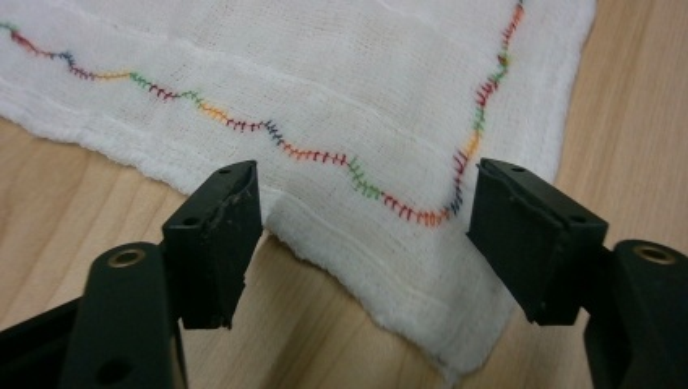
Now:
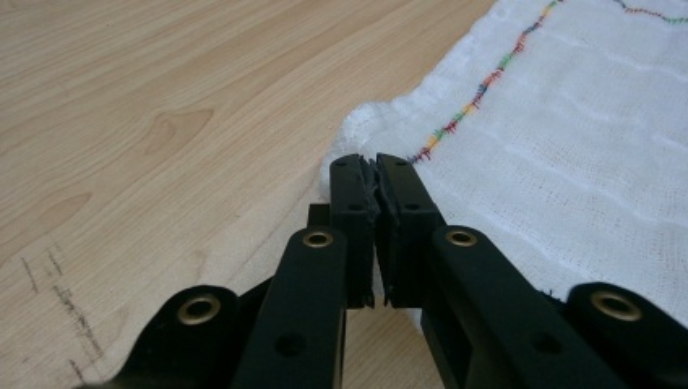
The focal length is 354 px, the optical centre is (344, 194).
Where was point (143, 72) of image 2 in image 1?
out of view
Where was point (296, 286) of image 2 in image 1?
on the gripper
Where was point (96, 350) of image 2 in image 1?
out of view
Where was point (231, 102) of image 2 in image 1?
out of view
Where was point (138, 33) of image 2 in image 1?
out of view
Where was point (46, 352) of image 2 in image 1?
out of view
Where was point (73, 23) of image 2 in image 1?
out of view
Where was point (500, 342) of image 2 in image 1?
on the gripper
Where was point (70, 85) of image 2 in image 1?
out of view
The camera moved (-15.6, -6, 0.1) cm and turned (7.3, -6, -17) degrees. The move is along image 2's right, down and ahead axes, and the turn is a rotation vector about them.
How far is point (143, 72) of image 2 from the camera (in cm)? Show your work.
In image 1: out of view, so can't triangulate
Depth by eye: about 19.3 cm
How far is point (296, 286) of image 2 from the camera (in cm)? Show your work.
In image 1: it moves with the camera, so can't triangulate
Depth by eye: about 6.3 cm
